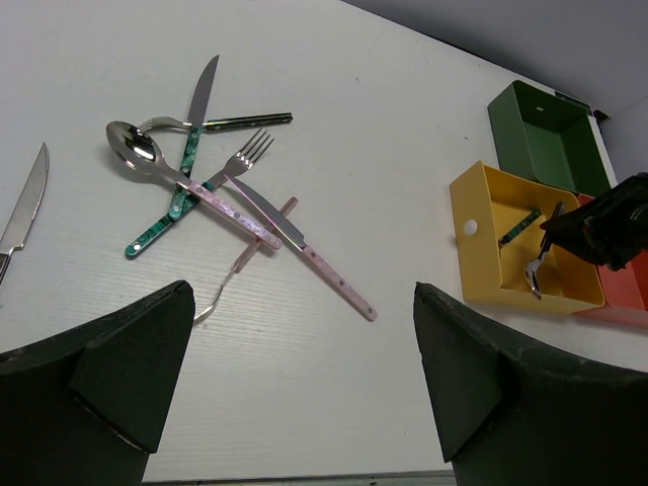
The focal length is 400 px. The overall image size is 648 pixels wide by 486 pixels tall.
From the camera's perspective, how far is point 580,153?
2.370 feet

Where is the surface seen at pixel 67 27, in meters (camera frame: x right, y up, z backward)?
(-0.288, 0.253, -0.454)

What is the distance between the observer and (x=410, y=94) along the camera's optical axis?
642 mm

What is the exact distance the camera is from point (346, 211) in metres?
0.507

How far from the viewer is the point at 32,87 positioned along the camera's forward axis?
413mm

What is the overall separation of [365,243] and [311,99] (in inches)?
8.67

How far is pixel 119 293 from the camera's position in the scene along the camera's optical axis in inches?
14.68

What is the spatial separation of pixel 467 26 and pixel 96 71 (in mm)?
646

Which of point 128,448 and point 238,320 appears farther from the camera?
point 238,320

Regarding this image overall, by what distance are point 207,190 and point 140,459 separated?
343 mm

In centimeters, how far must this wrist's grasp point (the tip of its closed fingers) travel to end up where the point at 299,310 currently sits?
29.0

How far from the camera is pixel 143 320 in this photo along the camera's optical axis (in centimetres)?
10.7

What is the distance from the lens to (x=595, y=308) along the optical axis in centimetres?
55.1

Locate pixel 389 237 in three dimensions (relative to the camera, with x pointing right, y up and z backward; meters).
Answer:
(0.094, 0.012, -0.517)

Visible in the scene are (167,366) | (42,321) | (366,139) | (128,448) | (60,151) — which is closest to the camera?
(128,448)

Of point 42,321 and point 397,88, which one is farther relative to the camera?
point 397,88

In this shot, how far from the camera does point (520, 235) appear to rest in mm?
613

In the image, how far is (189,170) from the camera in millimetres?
430

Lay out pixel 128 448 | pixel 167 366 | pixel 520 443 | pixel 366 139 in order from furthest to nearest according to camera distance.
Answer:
pixel 366 139, pixel 167 366, pixel 128 448, pixel 520 443

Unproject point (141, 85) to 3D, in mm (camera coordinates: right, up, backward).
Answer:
(-206, 189, -462)

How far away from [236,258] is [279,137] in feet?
0.584

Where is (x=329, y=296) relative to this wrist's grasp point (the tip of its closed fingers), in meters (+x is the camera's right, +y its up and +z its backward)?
(0.020, -0.039, -0.304)

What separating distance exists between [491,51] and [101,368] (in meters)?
0.904

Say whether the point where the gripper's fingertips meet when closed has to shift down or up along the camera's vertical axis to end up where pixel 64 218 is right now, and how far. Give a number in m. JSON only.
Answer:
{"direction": "up", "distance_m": 0.044}

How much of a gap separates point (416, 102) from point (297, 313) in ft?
1.355

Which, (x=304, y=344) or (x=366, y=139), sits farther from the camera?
(x=366, y=139)

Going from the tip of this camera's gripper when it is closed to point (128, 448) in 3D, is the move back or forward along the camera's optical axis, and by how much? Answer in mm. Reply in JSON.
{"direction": "back", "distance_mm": 50}
